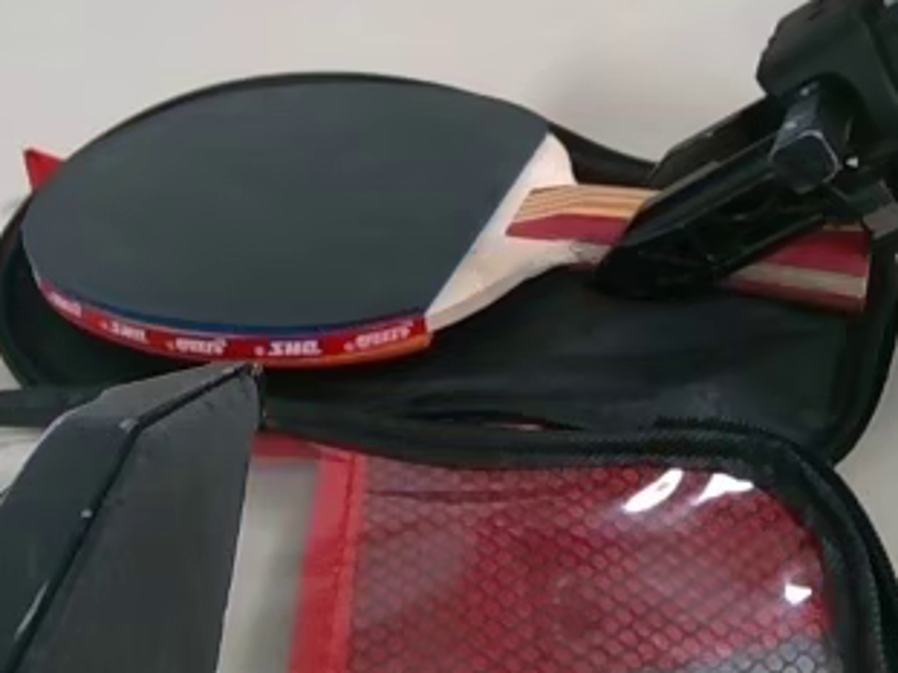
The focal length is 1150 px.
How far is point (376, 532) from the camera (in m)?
0.250
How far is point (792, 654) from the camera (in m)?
0.221
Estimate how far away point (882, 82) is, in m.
0.263
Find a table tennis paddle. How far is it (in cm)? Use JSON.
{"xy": [394, 200], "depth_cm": 34.7}
